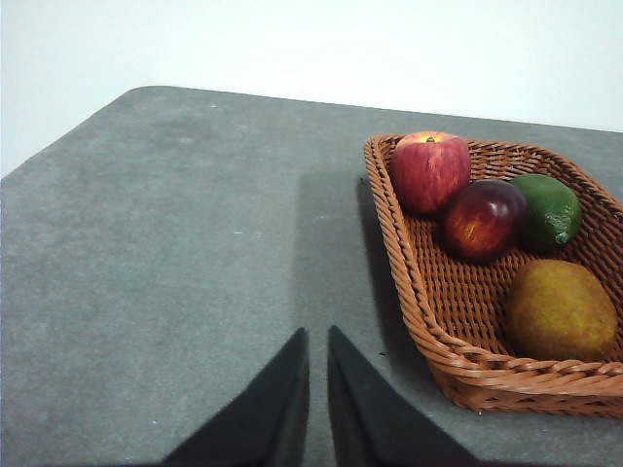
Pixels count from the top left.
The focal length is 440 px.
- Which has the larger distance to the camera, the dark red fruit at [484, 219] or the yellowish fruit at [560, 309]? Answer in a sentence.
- The dark red fruit is the more distant one.
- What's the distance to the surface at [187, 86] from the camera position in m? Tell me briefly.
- Roughly 0.693 meters.
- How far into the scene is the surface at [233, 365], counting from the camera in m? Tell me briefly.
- Roughly 0.255 meters from the viewpoint.
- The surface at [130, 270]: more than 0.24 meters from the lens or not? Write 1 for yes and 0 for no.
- 1
